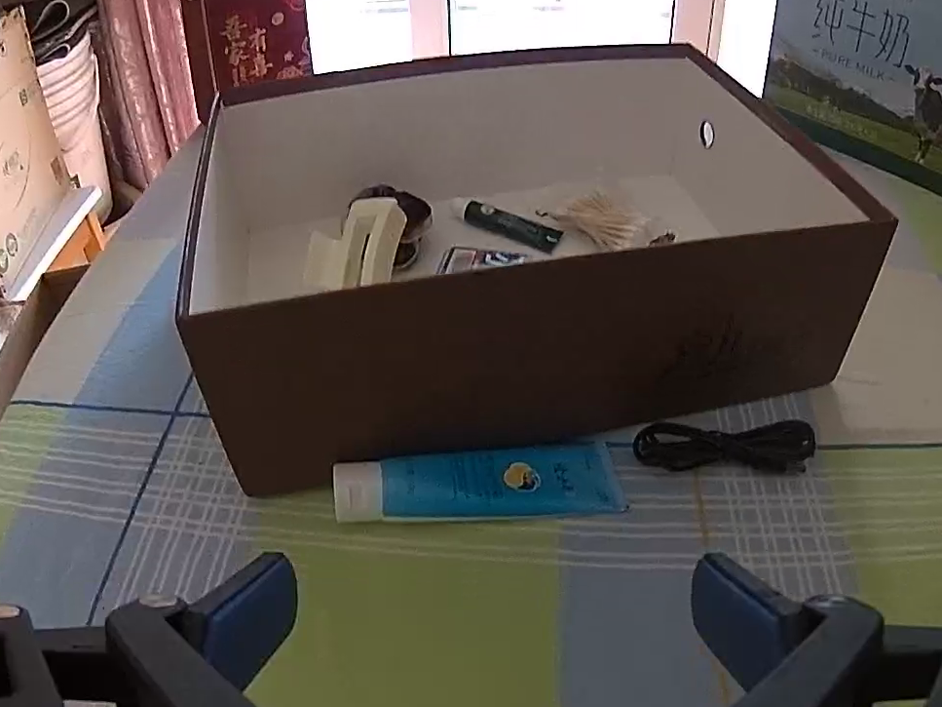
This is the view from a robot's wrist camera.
If a cursor moved straight across the picture from left to right, would it pass the green tube @ (510, 225) before the cream hair clip? No
If the camera were pointing due north, would the green tube @ (510, 225) be east or west of the cream hair clip? East
Which of the blue tube @ (476, 484) or the cream hair clip would a wiper moving upward from the image's bottom border reach sooner? The blue tube
Which of the cream hair clip or the blue tube @ (476, 484) leaves more empty space between itself and the top of the image? The blue tube
